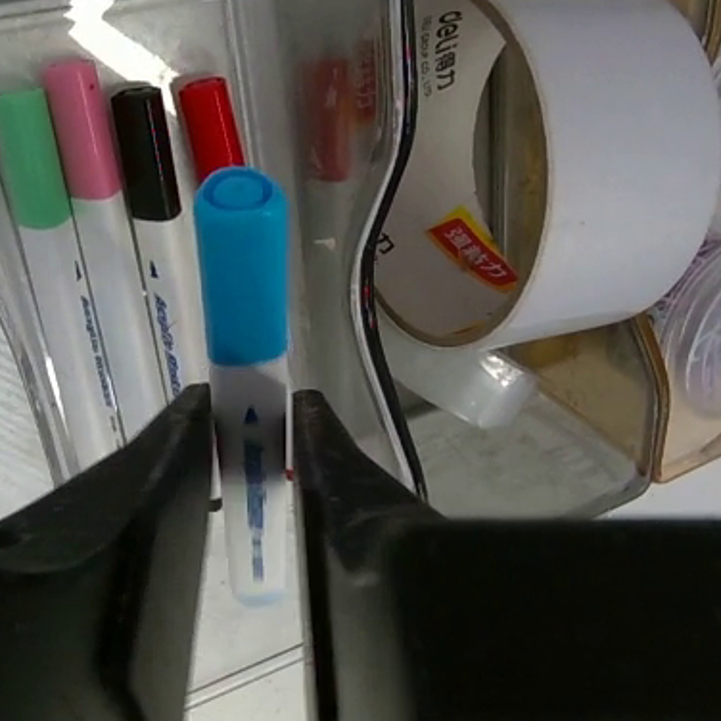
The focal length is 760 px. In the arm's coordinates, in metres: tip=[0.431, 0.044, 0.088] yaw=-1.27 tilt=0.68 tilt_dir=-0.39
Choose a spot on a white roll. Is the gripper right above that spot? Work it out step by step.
White roll: pixel (620, 68)
Spot straight below the gripper: (252, 404)
Gap right in the picture ~ 0.068 m
Gap up in the picture ~ 0.063 m
Picture right, in the arm's axes = (cos(yaw), sin(yaw)) = (cos(-1.27), sin(-1.27)) = (0.296, -0.955)
Picture up, in the arm's axes = (-sin(yaw), cos(yaw)) = (0.955, 0.296)
Move = gap right * picture right + gap up * picture up = 0.068 * (0.296, -0.955) + 0.063 * (0.955, 0.296) = (0.080, -0.046) m
Goal = tip + move = (0.431, 0.044) + (0.080, -0.046) = (0.511, -0.002) m
Length of the move = sqrt(0.080**2 + (-0.046)**2) = 0.092 m
Lined up (within 0.02 m)? 0.092 >= 0.02, so no
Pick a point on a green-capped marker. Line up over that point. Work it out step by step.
Green-capped marker: pixel (31, 169)
Spot straight below the gripper: (252, 404)
Gap right in the picture ~ -0.028 m
Gap up in the picture ~ 0.040 m
Picture right, in the arm's axes = (cos(yaw), sin(yaw)) = (cos(-1.27), sin(-1.27)) = (0.296, -0.955)
Picture up, in the arm's axes = (-sin(yaw), cos(yaw)) = (0.955, 0.296)
Move = gap right * picture right + gap up * picture up = -0.028 * (0.296, -0.955) + 0.040 * (0.955, 0.296) = (0.030, 0.039) m
Goal = tip + move = (0.431, 0.044) + (0.030, 0.039) = (0.461, 0.083) m
Length of the move = sqrt(0.030**2 + 0.039**2) = 0.049 m
Lined up to begin with (within 0.02 m)? 0.049 >= 0.02, so no
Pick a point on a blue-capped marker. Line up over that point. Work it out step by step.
Blue-capped marker: pixel (240, 202)
Spot straight below the gripper: (252, 404)
Gap right in the picture ~ -0.010 m
Gap up in the picture ~ 0.046 m
Picture right, in the arm's axes = (cos(yaw), sin(yaw)) = (cos(-1.27), sin(-1.27)) = (0.296, -0.955)
Picture up, in the arm's axes = (-sin(yaw), cos(yaw)) = (0.955, 0.296)
Move = gap right * picture right + gap up * picture up = -0.010 * (0.296, -0.955) + 0.046 * (0.955, 0.296) = (0.041, 0.023) m
Goal = tip + move = (0.431, 0.044) + (0.041, 0.023) = (0.472, 0.067) m
Length of the move = sqrt(0.041**2 + 0.023**2) = 0.047 m
Lined up to begin with (within 0.02 m)? 0.047 >= 0.02, so no
